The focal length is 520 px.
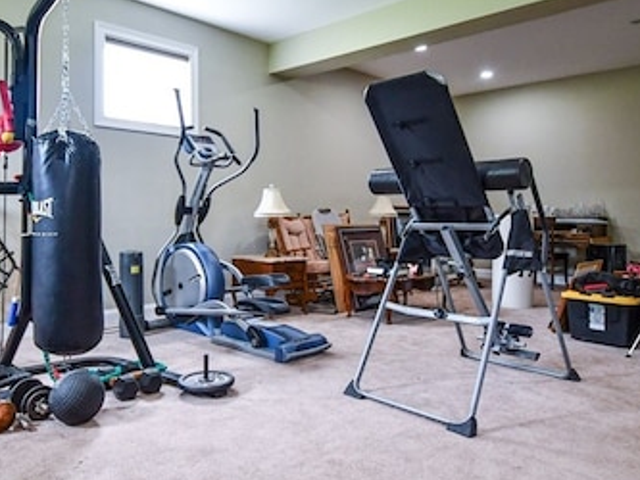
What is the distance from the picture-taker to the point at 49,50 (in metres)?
4.24

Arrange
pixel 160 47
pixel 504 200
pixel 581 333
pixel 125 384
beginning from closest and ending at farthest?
pixel 125 384 < pixel 581 333 < pixel 160 47 < pixel 504 200

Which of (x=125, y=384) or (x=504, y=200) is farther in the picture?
(x=504, y=200)

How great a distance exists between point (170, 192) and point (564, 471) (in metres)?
4.15

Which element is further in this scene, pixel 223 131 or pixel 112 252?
pixel 223 131

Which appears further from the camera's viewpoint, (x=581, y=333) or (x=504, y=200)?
(x=504, y=200)

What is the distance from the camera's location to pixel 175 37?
5.13 m

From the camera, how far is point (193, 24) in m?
5.28

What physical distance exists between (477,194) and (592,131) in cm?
629

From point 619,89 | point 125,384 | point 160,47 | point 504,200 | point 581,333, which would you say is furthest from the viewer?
point 504,200

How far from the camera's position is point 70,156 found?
232cm

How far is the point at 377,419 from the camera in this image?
2.47 metres

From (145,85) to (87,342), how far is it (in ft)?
11.0

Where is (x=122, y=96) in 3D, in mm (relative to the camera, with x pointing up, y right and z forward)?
(1379, -1906, 4826)

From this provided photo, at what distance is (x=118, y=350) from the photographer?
3789 mm

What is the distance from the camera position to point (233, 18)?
17.2 feet

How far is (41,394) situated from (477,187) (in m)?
2.26

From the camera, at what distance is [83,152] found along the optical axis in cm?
237

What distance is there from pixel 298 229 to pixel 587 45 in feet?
13.5

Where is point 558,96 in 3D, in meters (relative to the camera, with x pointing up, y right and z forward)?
(2.21, 3.62, 7.99)

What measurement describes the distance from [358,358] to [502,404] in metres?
1.11

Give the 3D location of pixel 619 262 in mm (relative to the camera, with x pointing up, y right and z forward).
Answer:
(-272, 4011, 7206)

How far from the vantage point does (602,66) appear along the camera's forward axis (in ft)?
23.7
